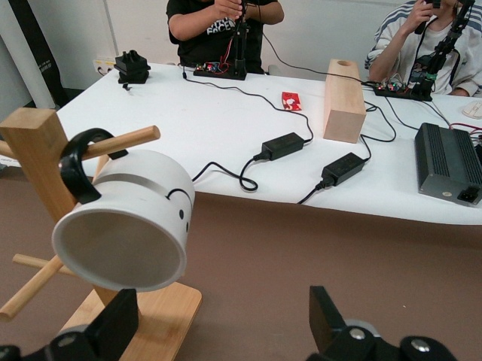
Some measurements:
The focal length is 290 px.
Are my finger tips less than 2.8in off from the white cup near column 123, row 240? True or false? False
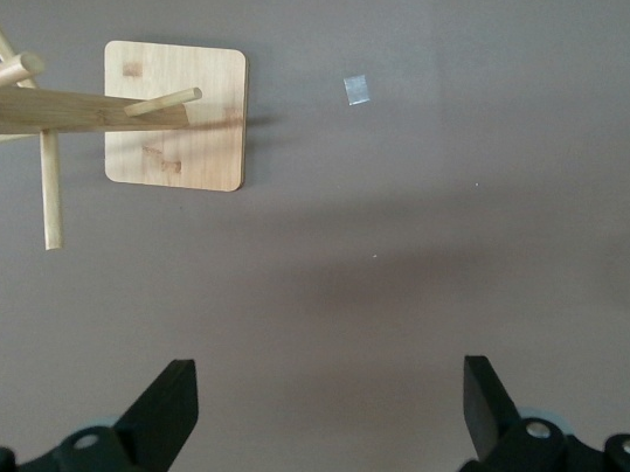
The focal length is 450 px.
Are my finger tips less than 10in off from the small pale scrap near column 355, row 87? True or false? False
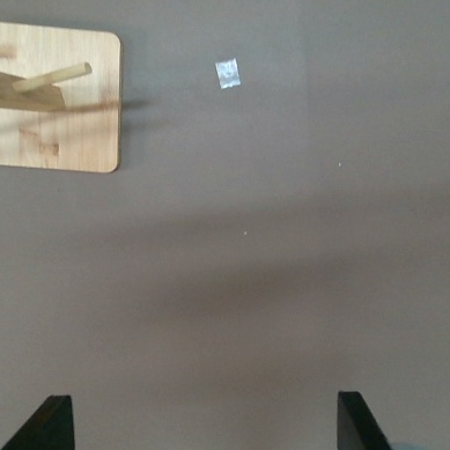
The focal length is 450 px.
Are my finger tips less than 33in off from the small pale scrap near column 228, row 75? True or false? True
